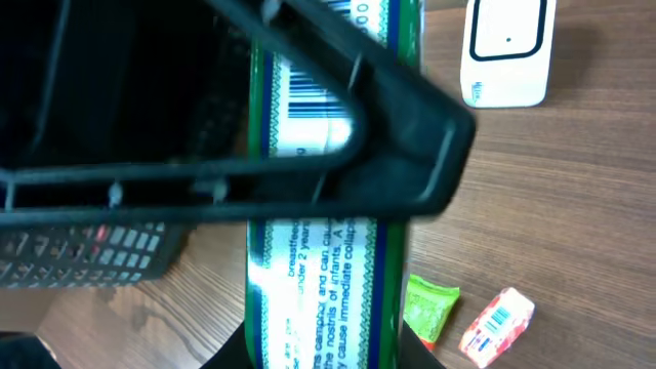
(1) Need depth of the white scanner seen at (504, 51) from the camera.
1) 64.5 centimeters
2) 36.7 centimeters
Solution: 2) 36.7 centimeters
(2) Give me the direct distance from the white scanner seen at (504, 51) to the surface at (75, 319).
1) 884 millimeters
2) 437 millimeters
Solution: 1) 884 millimeters
